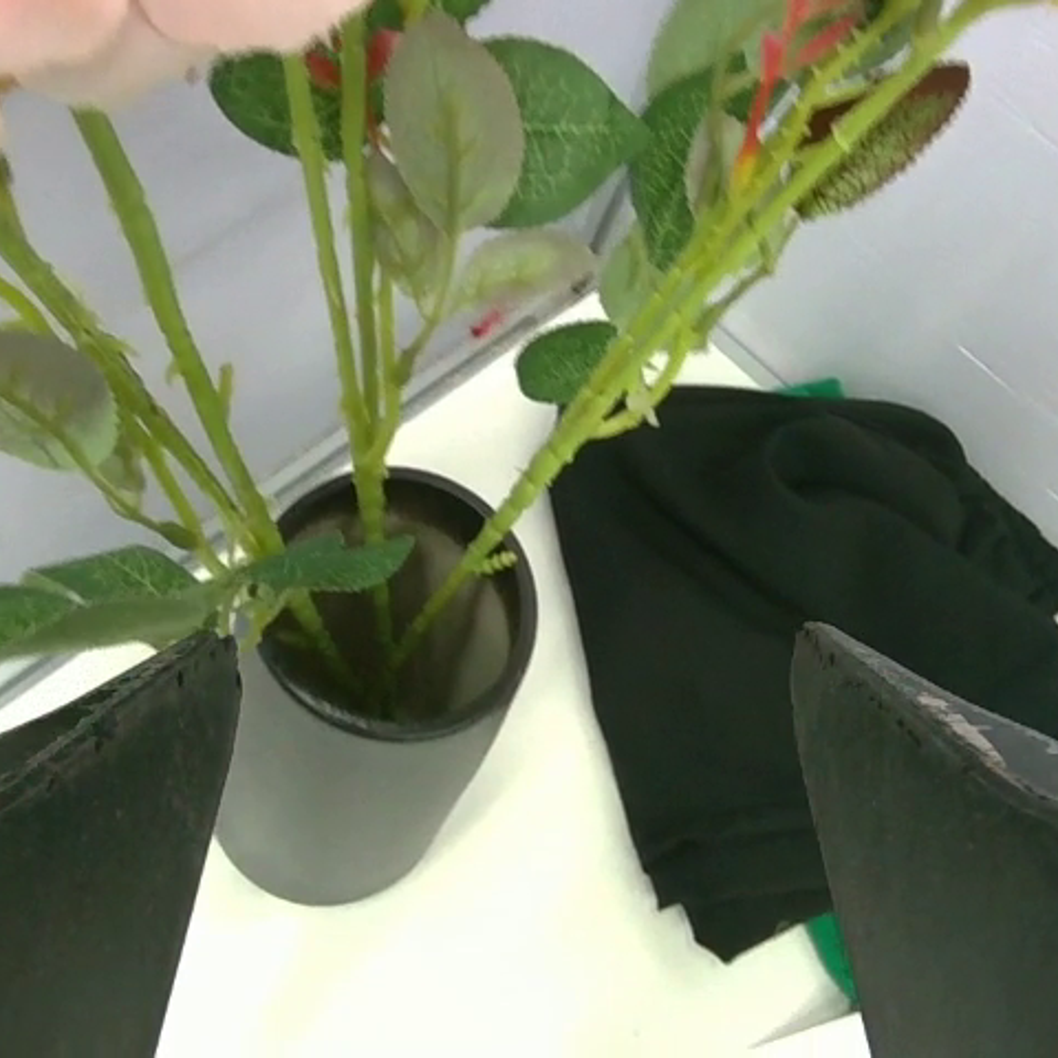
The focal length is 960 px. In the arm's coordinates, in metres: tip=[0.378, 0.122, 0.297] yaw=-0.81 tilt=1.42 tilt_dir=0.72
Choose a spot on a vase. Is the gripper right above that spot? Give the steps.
Vase: pixel (355, 761)
Going straight down, the gripper lands at: (340, 921)
Offset right in the image ~ -0.014 m
Offset up in the image ~ 0.008 m
Image right, in the arm's axes = (cos(yaw), sin(yaw)) = (cos(-0.81), sin(-0.81)) = (0.689, -0.724)
Image up, in the arm's axes = (-sin(yaw), cos(yaw)) = (0.724, 0.689)
Move = offset right * image right + offset up * image up = -0.014 * (0.689, -0.724) + 0.008 * (0.724, 0.689) = (-0.004, 0.016) m
New position = tip + move = (0.378, 0.122) + (-0.004, 0.016) = (0.374, 0.138) m
Distance to move = sqrt((-0.004)**2 + 0.016**2) = 0.016 m
Lined up (within 0.02 m)? 0.016 < 0.02, so yes
